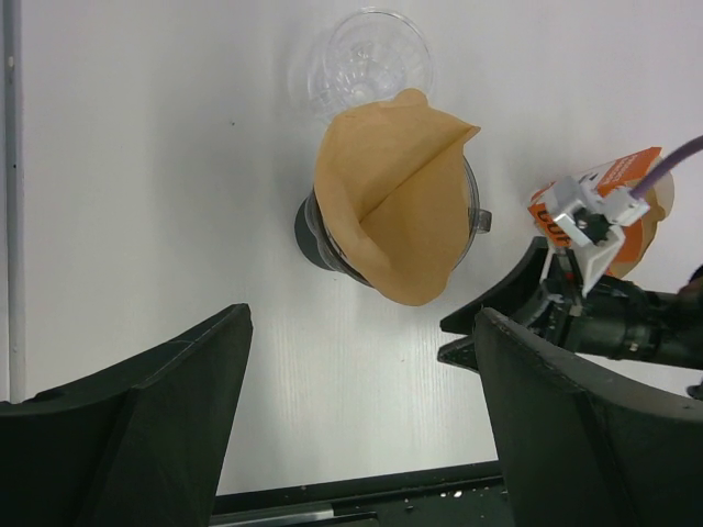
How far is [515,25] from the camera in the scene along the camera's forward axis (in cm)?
51.4

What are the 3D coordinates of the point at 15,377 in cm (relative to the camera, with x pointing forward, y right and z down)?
(39.5, -31.8, 10.5)

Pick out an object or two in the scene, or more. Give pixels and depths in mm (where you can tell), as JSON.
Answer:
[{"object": "dripper", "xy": [475, 209]}, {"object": "coffee filter", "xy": [395, 199], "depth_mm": 292}, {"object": "clear glass", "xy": [368, 54]}]

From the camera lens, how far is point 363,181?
28.2 centimetres

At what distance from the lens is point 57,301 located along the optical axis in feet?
1.314

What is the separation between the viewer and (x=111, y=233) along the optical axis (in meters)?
0.411

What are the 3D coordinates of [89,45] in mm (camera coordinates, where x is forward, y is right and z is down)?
(408, -257, -210)

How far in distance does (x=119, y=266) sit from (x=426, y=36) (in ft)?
1.354

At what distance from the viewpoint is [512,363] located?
11.0cm

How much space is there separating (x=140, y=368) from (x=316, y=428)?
1.302 ft

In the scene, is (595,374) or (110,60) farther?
(110,60)

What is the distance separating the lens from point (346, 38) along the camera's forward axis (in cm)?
46.5

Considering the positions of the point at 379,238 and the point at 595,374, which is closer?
the point at 595,374

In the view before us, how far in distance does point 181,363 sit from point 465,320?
329 millimetres

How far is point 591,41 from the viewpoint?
1.766ft

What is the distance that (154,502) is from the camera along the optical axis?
0.083 metres

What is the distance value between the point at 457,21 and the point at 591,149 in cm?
23.0

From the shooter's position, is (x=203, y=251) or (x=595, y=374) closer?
(x=595, y=374)
